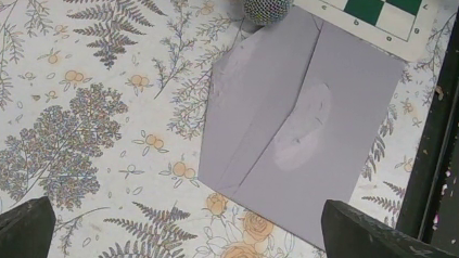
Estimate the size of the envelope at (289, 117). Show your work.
Real span ~ 16.2 cm
Opposite edges: (212, 79), (366, 156)
Span in the image = sqrt((366 - 212)**2 + (156 - 79)**2) = 172 px
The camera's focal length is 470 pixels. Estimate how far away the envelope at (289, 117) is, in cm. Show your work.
Distance from the camera = focal length * real span / span in the image = 470 * 16.2 / 172 = 44.3 cm
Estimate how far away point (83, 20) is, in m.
0.449
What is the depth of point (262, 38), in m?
0.464
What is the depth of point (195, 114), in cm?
43.0
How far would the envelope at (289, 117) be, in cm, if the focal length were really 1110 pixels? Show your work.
Distance from the camera = focal length * real span / span in the image = 1110 * 16.2 / 172 = 104.5 cm
